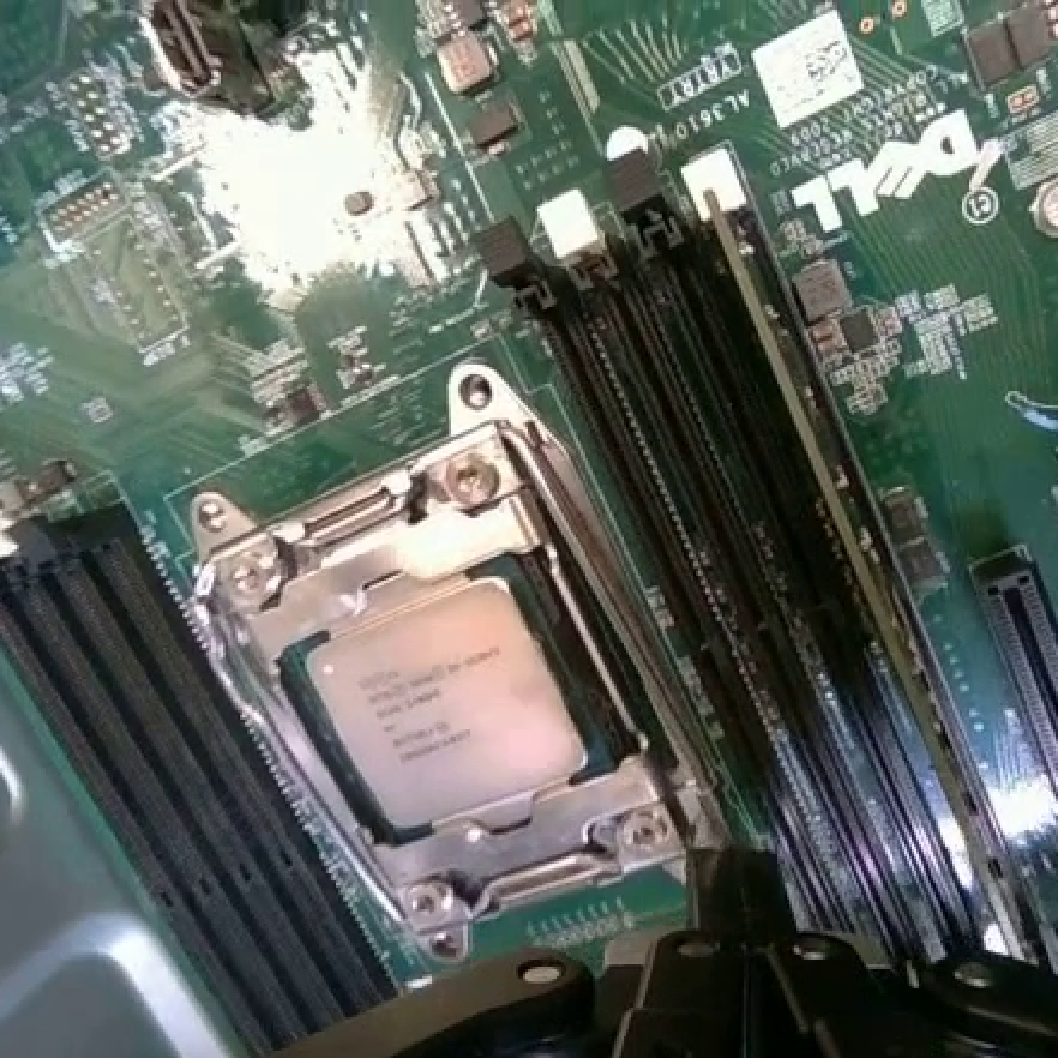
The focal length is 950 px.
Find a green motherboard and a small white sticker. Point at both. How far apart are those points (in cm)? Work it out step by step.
Green motherboard: pixel (951, 361), depth ≈ 14.4 cm
Small white sticker: pixel (800, 65), depth ≈ 13.6 cm
Offset across the image ≈ 4.8 cm
Depth offset = 14.4 − 13.6 = 0.8 cm
Total distance = √(offset across the image² + depth offset²) = √(4.8² + 0.8²) = 4.9 cm
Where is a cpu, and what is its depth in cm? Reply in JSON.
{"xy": [466, 708], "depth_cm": 16.5}
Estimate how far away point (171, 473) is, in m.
0.17
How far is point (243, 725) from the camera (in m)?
0.18
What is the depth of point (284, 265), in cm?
15.6
